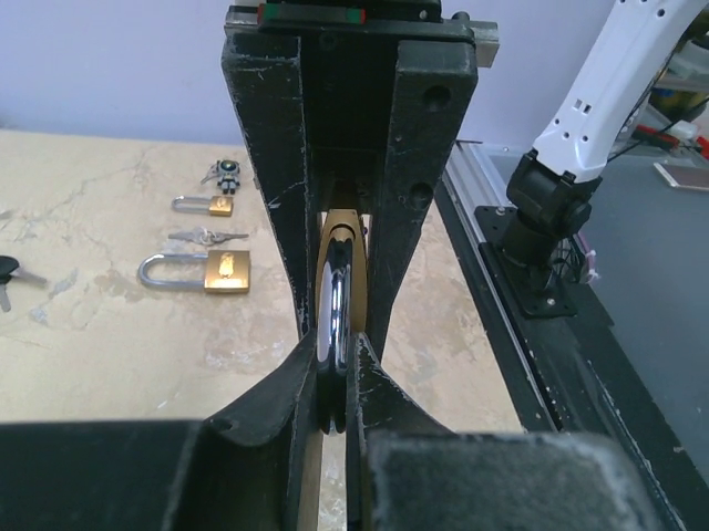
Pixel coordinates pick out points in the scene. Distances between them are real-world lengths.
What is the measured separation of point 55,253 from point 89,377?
0.555 ft

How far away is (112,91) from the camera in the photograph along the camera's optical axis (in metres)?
0.633

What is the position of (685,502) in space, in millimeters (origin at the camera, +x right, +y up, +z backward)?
(278, -201, -368)

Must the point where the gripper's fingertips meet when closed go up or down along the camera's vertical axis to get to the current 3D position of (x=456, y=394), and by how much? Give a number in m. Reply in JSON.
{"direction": "down", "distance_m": 0.097}

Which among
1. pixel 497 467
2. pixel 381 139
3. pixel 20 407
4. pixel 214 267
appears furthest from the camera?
pixel 214 267

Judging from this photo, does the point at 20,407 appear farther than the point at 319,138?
Yes

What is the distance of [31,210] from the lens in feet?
1.636

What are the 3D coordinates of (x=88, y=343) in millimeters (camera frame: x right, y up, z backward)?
(-252, -69, -393)

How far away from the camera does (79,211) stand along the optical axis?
50.9cm

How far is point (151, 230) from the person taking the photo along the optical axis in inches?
19.90

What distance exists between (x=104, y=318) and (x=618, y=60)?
0.532 meters

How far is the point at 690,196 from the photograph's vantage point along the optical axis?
29.74 inches

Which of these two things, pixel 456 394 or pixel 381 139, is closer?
pixel 381 139

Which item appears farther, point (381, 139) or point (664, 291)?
point (664, 291)

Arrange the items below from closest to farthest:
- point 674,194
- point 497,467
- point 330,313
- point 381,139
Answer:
point 497,467 < point 330,313 < point 381,139 < point 674,194

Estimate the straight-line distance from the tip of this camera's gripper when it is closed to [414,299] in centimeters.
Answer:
35.4

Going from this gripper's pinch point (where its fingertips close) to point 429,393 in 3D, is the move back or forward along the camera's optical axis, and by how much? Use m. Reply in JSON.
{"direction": "forward", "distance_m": 0.265}

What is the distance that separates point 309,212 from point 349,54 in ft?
0.165

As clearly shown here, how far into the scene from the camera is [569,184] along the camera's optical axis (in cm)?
44.3

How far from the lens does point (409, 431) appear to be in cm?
6.9

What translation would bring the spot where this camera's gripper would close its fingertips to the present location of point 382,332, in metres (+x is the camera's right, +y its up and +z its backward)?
(0.016, 0.000, -0.018)

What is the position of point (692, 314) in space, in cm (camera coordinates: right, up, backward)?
(41.8, -5.8, -53.9)

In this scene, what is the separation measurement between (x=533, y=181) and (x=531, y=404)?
23.5 cm

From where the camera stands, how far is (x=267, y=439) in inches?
2.48

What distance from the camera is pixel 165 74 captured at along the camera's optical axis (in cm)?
62.4

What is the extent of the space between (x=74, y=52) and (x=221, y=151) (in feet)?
0.757

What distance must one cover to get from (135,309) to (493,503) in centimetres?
46.1
